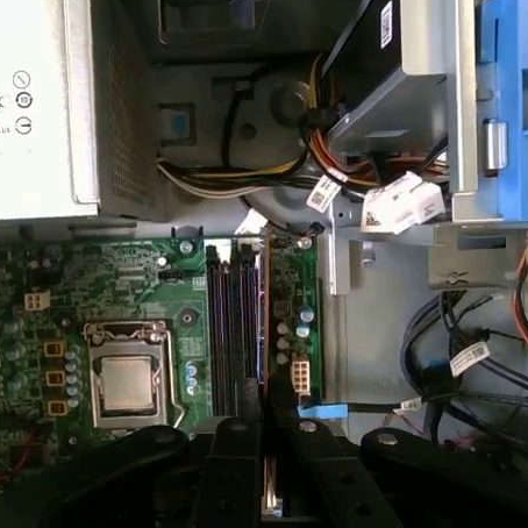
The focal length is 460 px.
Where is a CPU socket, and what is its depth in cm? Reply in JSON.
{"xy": [135, 397], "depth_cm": 28.1}
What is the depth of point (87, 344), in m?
0.28
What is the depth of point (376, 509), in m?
0.08
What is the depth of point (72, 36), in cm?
13.6
